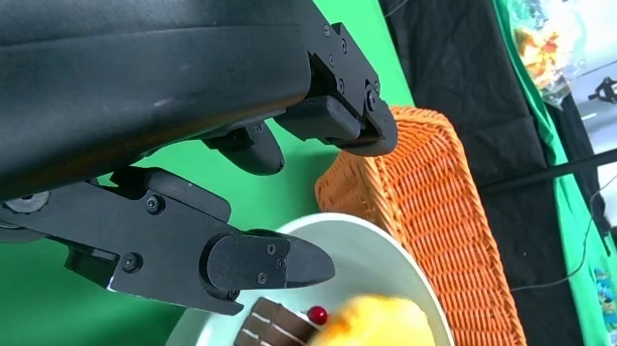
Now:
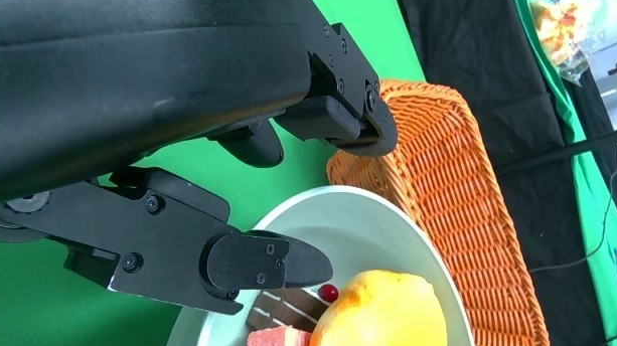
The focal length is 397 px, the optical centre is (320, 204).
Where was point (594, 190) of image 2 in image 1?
[575, 211]
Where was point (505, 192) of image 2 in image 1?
[490, 212]
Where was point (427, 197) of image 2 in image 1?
[413, 218]
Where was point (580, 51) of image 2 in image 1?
[561, 77]
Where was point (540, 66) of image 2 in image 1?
[523, 90]
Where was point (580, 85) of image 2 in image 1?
[561, 109]
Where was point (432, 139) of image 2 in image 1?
[419, 161]
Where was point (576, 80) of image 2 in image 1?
[558, 105]
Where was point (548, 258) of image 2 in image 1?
[530, 277]
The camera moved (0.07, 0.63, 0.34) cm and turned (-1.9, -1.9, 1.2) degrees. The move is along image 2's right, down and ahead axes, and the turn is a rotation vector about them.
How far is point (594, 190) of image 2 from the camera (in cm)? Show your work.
In image 1: (575, 211)
Lens distortion: small
Corrected for the turn = (575, 211) rotated by (1.9, 1.9, -1.2) degrees = (594, 192)
Parallax in y = 192 - 190 = 2 px, too small to triangulate
Depth by eye ≈ 84.5 cm
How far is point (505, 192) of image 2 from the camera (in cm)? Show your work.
In image 1: (490, 212)
Lens distortion: small
Corrected for the turn = (490, 212) rotated by (1.9, 1.9, -1.2) degrees = (506, 195)
Parallax in y = 195 - 192 = 3 px, too small to triangulate
Depth by eye ≈ 88.9 cm
